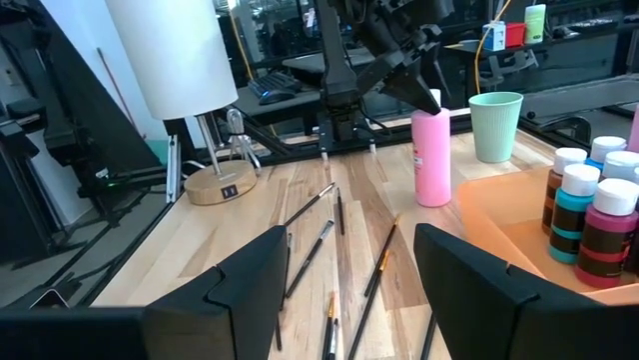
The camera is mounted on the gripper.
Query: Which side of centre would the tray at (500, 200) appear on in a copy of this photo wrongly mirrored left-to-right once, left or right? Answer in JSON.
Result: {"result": "left"}
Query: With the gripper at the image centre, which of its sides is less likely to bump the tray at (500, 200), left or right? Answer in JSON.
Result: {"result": "left"}
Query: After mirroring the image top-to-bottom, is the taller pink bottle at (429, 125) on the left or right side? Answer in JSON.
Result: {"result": "right"}
